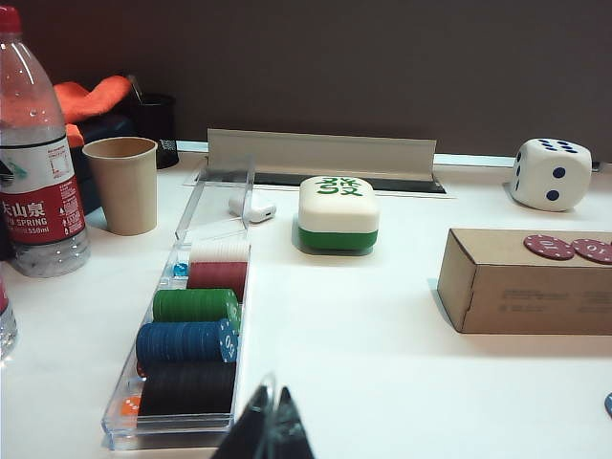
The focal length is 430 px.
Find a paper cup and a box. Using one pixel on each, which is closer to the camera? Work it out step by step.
Paper cup: pixel (121, 182), depth ≈ 45.7 cm
Box: pixel (535, 287), depth ≈ 35.0 cm
Depths: 35.0 < 45.7
Closer: box
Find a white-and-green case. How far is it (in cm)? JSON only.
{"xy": [338, 212], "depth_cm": 44.9}
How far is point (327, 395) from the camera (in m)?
0.304
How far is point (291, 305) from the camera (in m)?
0.392
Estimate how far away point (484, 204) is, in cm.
61.8
